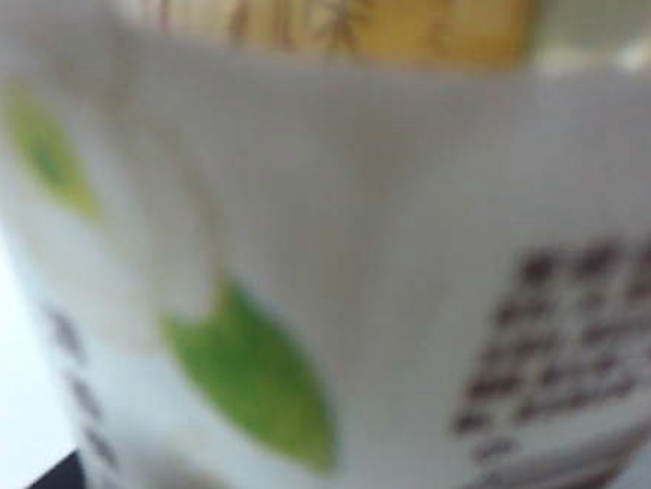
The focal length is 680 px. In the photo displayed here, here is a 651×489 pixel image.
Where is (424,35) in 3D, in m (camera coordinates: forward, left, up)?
(0.135, -0.019, 0.041)

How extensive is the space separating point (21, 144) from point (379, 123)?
0.090 m

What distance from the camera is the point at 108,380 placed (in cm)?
13.8

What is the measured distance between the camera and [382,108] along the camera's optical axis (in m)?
0.121

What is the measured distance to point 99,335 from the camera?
5.65 inches

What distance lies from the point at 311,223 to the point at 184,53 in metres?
0.044

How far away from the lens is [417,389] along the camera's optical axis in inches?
4.71

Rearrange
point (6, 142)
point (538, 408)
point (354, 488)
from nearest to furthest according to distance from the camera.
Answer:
point (354, 488) → point (538, 408) → point (6, 142)

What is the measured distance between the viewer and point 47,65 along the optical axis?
5.85 inches

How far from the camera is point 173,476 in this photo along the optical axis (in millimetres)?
99

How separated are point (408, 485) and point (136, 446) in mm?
41

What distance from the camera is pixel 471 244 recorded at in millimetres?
115

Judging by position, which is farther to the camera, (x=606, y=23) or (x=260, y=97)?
(x=606, y=23)

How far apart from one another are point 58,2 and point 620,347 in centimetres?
13.4

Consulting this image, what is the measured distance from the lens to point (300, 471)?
0.106 m

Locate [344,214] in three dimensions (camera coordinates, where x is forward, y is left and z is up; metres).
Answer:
(0.116, -0.003, 0.005)

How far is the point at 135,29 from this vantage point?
13.4 centimetres

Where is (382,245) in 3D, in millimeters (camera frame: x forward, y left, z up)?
(115, -10, 0)

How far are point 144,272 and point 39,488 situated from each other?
0.057 m

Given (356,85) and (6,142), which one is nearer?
(356,85)

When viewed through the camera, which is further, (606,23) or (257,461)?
(606,23)

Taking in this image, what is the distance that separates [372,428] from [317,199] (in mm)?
40

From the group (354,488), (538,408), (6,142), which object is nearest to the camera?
(354,488)
